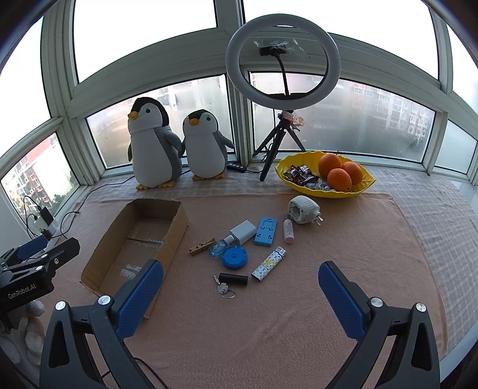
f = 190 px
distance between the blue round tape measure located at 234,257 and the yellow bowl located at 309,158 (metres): 0.400
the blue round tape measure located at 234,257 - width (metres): 0.049
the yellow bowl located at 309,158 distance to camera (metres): 0.549
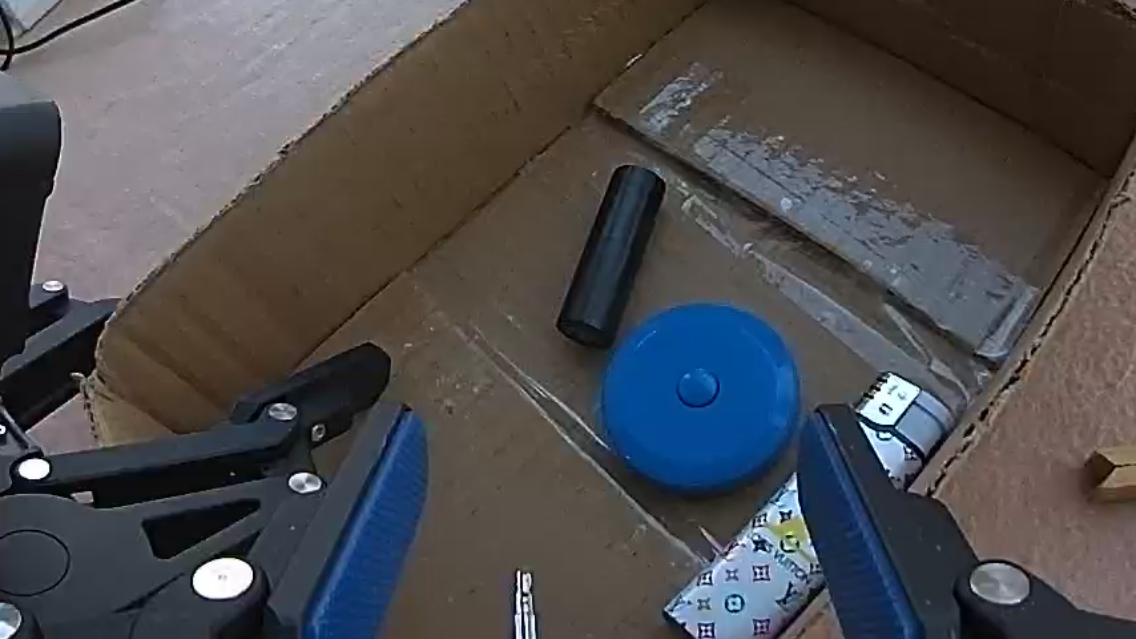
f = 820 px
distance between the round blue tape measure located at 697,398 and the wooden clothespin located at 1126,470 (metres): 0.111
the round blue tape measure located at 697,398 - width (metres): 0.048
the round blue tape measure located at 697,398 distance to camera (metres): 0.195
